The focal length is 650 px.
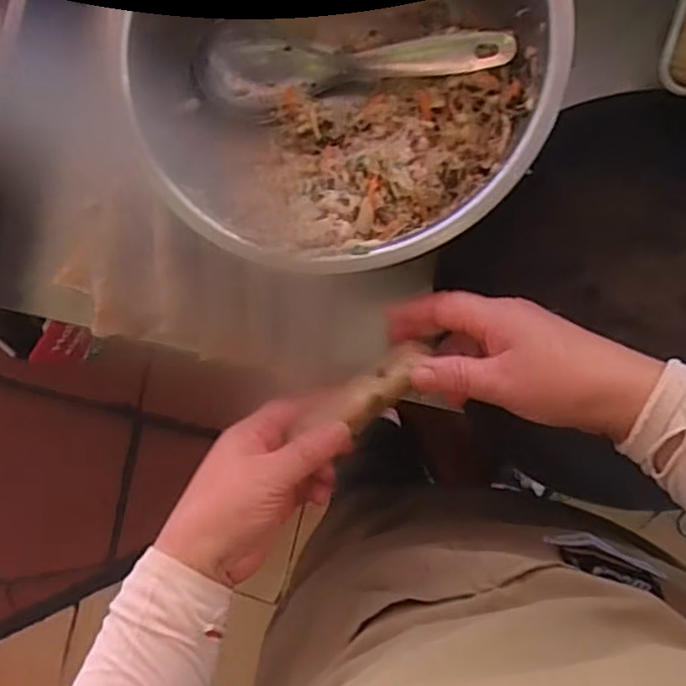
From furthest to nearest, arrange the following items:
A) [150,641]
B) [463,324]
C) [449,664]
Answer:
[463,324] → [150,641] → [449,664]

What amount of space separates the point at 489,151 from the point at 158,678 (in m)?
0.36

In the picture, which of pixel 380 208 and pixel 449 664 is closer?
pixel 449 664

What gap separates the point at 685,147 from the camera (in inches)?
17.93

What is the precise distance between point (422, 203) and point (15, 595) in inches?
52.79

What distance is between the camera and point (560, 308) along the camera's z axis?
44.8 cm

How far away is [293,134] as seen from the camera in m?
0.49

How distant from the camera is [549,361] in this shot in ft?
1.13

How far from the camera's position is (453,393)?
37.0cm

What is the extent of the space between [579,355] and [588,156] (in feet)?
0.63

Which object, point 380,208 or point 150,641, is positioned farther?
point 380,208

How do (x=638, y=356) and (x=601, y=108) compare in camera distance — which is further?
(x=601, y=108)

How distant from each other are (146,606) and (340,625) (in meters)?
0.11

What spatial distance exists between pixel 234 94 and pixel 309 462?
0.29 m

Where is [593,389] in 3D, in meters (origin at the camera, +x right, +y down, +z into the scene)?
(0.129, 0.024, 0.337)

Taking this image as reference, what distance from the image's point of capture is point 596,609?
0.975ft

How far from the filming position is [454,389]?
369 millimetres

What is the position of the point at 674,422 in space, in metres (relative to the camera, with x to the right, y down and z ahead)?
(0.161, 0.039, 0.318)

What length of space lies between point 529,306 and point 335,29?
0.921 ft

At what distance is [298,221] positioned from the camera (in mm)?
430

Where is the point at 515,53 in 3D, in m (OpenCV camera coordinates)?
(0.117, -0.196, 0.442)

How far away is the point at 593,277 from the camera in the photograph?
45.0 centimetres

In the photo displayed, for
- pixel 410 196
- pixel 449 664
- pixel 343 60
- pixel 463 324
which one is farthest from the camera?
pixel 343 60
